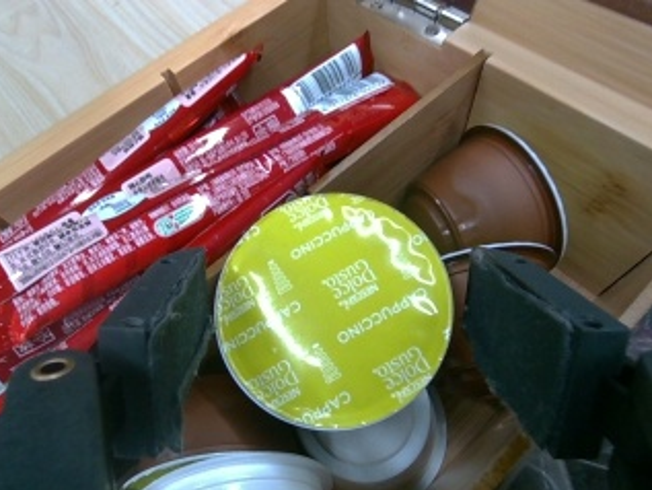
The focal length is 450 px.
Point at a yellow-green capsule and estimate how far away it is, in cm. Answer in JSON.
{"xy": [336, 309], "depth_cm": 9.8}
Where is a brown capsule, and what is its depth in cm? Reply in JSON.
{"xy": [490, 194], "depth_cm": 12.9}
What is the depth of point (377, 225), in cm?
10.7
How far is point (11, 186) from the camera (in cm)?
13.2
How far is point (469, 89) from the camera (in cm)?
13.4
